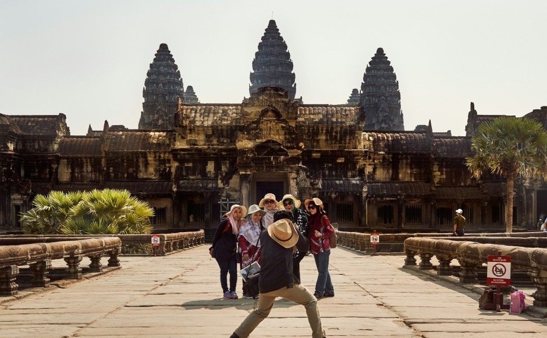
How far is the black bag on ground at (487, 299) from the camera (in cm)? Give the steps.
Edge pixels: (488, 287), (488, 309)
Physical size ≈ 34.5 cm
Apparent size = 309 − 287 = 22 px
Focal length ≈ 710 px
Depth = focal length × physical size ÷ apparent size = 710 × 34.5 ÷ 22 = 1113.4 cm
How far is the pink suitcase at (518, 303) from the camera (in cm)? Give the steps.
Edge pixels: (517, 290), (517, 314)
Physical size ≈ 34.5 cm
Apparent size = 314 − 290 = 24 px
Depth = focal length × physical size ÷ apparent size = 710 × 34.5 ÷ 24 = 1020.6 cm
